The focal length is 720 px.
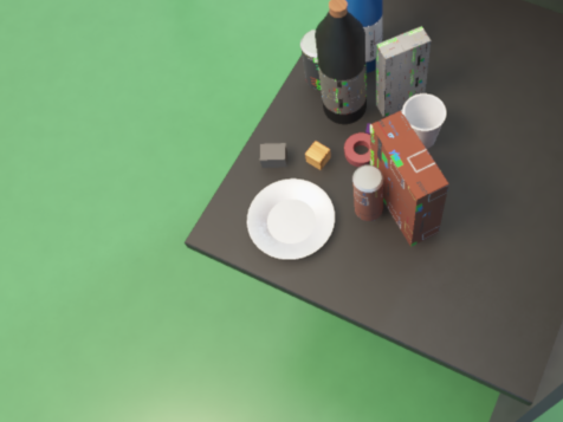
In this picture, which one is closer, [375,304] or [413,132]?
[413,132]

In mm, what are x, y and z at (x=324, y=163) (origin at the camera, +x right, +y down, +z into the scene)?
(84, -92, 1398)

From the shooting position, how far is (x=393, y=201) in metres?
1.285

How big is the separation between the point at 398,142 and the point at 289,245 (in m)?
0.298

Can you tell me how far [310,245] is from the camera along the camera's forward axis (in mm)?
1327

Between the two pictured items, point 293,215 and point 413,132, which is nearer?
point 413,132

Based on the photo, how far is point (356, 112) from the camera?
1.407 metres

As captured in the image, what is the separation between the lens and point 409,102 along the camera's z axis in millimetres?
1337

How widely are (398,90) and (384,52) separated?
0.399 feet

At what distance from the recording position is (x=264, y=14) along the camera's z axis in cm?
246.1

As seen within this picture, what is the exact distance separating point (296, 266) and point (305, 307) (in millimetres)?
721

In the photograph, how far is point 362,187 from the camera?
48.33 inches

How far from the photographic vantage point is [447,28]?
1.504 metres

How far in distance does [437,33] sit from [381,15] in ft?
0.688

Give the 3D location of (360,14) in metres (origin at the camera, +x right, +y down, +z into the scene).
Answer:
(0.144, -0.361, 1.312)

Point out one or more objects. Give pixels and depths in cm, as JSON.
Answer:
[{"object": "bottle", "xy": [342, 64], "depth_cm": 125.0}, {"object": "plate", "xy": [290, 219], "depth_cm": 136.2}, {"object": "box", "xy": [401, 70], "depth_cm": 130.3}, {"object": "block", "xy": [273, 155], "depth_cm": 138.8}]

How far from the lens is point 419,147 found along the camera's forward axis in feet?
3.819
